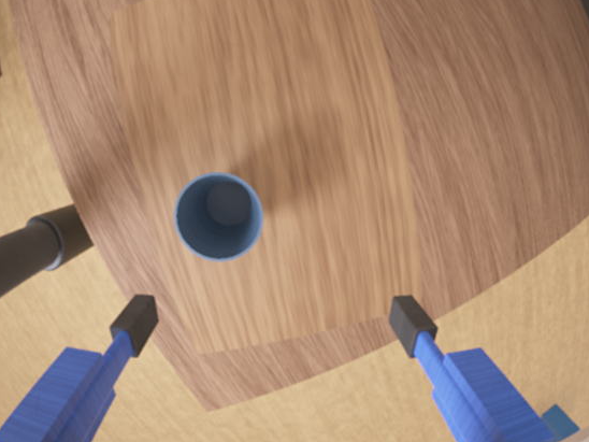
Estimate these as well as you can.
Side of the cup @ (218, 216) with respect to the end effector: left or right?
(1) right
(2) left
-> (2) left
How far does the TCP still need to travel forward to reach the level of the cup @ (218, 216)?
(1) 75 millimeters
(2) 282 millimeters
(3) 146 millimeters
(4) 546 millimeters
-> (2) 282 millimeters
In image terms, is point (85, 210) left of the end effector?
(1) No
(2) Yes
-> (2) Yes
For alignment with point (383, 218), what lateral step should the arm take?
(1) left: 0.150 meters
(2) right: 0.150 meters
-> (2) right: 0.150 meters
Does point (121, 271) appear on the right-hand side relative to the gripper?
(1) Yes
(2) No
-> (2) No
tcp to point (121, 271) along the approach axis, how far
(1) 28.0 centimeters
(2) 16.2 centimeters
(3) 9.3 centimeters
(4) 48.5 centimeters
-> (1) 28.0 centimeters
